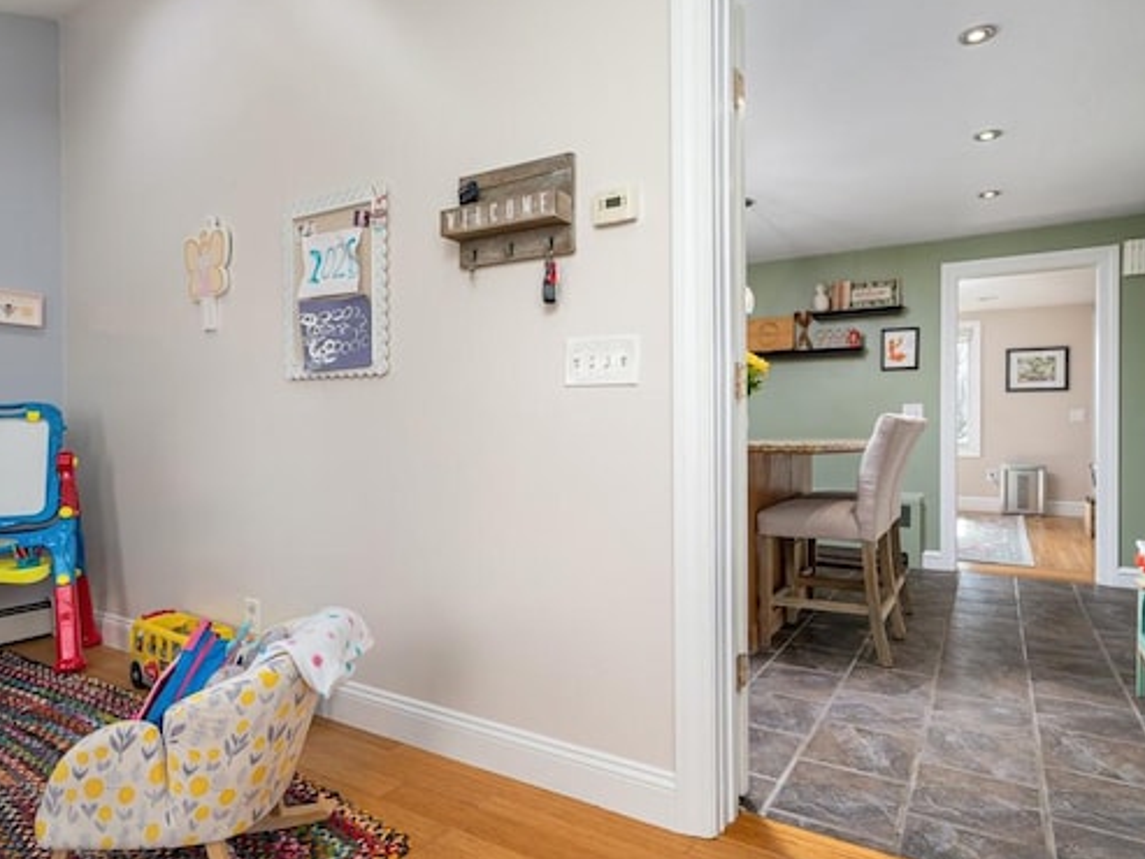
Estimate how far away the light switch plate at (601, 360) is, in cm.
168.7
